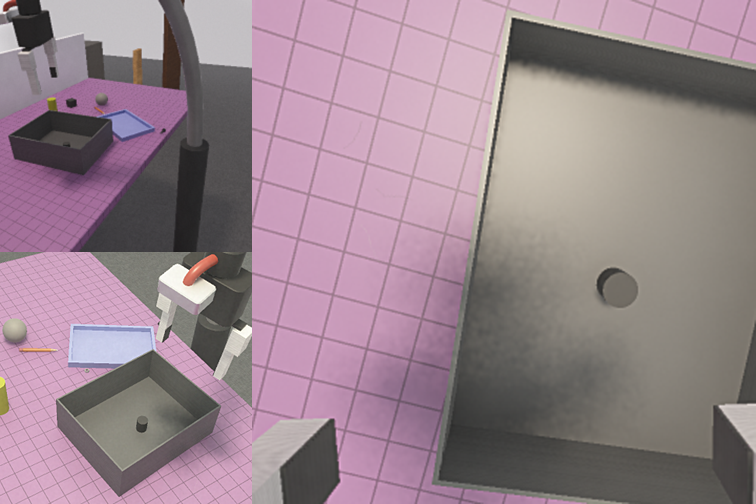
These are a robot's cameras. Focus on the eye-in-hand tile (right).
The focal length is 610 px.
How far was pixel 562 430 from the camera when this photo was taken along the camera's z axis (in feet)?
1.35

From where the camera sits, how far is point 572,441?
40.9 cm

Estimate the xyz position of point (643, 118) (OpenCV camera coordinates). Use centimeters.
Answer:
(9.0, -8.6, 39.0)

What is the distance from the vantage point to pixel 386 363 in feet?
1.34

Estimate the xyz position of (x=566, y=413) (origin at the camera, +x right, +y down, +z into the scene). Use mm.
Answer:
(43, 111, 409)

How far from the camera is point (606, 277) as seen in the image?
377 millimetres

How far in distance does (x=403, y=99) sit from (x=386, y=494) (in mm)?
263

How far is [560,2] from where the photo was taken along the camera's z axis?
38.7 centimetres

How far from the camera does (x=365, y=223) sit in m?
0.40

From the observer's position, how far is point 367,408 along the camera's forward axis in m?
0.41

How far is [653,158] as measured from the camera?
0.39m

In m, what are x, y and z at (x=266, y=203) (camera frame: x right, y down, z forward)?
(-0.148, -0.029, 0.399)

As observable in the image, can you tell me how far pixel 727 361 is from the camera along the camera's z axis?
0.41 m
